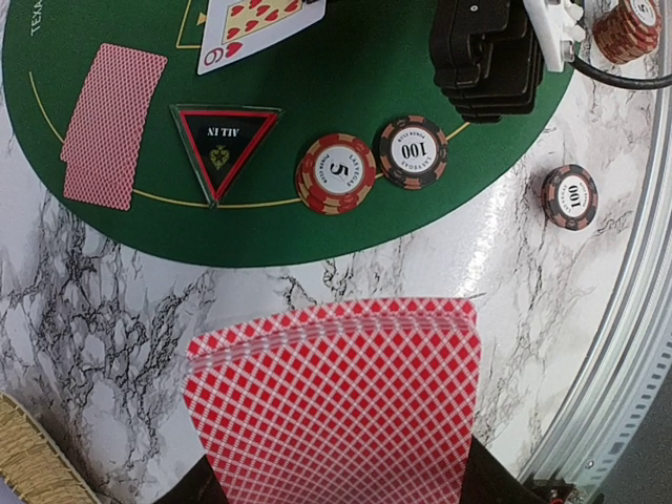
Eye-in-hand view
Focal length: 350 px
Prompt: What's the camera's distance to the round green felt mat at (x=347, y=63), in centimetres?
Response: Roughly 19 centimetres from the viewpoint.

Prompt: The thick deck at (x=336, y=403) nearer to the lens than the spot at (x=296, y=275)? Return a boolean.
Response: true

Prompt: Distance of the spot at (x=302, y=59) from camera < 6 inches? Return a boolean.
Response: false

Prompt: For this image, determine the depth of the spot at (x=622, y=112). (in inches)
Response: Close to 7 inches.

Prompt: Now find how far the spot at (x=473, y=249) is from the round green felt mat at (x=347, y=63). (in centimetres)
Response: Approximately 13 centimetres.

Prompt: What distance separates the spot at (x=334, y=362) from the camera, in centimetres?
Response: 6 centimetres, roughly.

